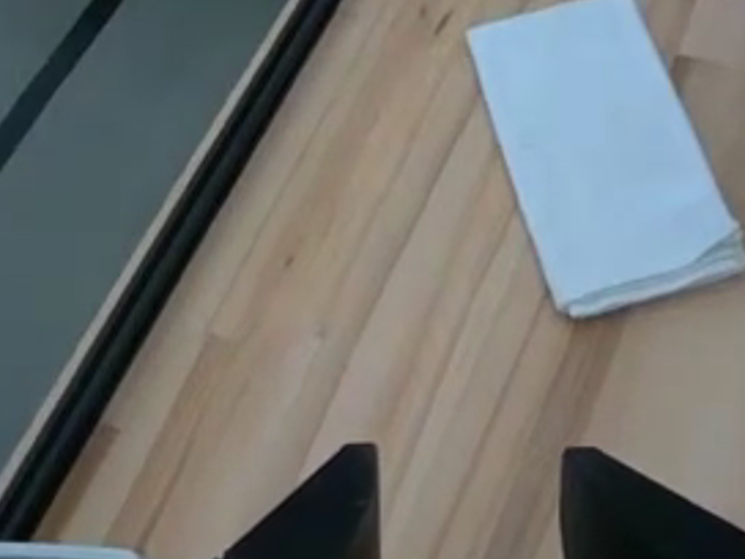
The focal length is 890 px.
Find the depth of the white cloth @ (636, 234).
53.0 centimetres.
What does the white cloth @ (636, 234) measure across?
11.6 centimetres.
